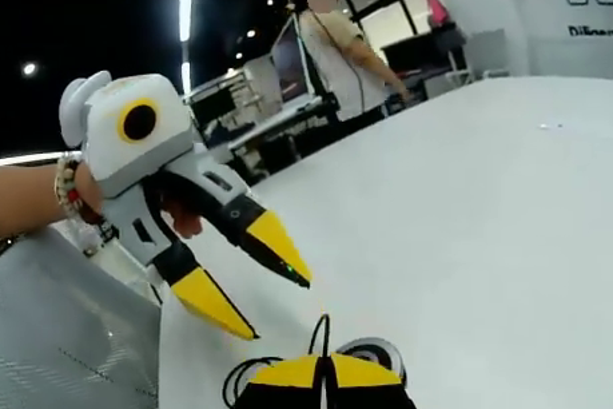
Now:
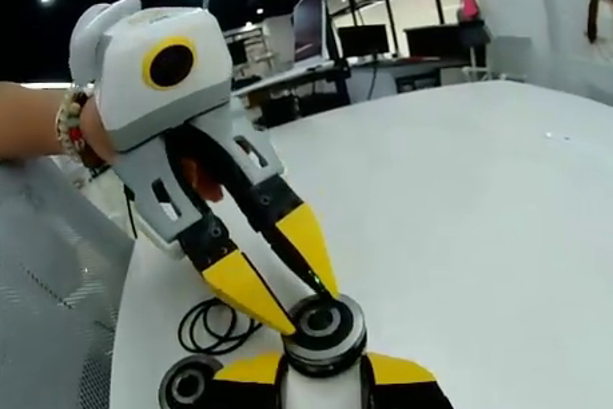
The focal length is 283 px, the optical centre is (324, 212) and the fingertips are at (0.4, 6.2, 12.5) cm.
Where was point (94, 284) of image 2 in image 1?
[123, 349]
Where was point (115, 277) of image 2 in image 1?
[147, 345]
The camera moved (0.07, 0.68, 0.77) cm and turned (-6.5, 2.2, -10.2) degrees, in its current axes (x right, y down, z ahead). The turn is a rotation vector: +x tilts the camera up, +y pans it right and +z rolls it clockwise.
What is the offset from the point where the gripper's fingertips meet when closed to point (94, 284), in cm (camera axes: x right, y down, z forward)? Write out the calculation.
Same point in image 1: (123, 349)
Lens distortion: too large to triangulate
Depth ≈ 20.8 cm
Right of the camera ≈ -23.2 cm
Down from the camera ≈ 7.2 cm
From the fingertips = (right, down, depth) - fingertips = (-23.2, 7.2, 20.8) - (0.4, 6.2, 12.5) = (-23.6, 1.0, 8.3) cm
If I closed now, would that point be between the fingertips? no
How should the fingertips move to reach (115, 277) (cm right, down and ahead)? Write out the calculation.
Same point in image 1: (147, 345)
Lens distortion: too large to triangulate
Depth ≈ 23.9 cm
Right of the camera ≈ -22.6 cm
Down from the camera ≈ 7.0 cm
From the fingertips = (right, down, depth) - fingertips = (-22.6, 7.0, 23.9) - (0.4, 6.2, 12.5) = (-23.0, 0.8, 11.4) cm
If I closed now, would that point be between the fingertips? no
